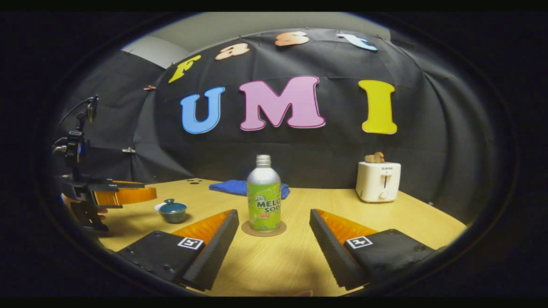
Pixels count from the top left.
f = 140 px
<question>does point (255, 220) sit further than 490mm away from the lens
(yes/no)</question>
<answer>No.</answer>
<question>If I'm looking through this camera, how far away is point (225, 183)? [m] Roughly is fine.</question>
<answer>0.61</answer>
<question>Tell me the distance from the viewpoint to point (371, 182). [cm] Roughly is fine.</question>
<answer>37</answer>
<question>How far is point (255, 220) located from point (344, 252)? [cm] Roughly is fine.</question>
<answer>22</answer>
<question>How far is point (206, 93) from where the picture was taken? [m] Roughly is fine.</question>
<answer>0.63</answer>
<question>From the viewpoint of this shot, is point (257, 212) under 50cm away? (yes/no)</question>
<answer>Yes.</answer>
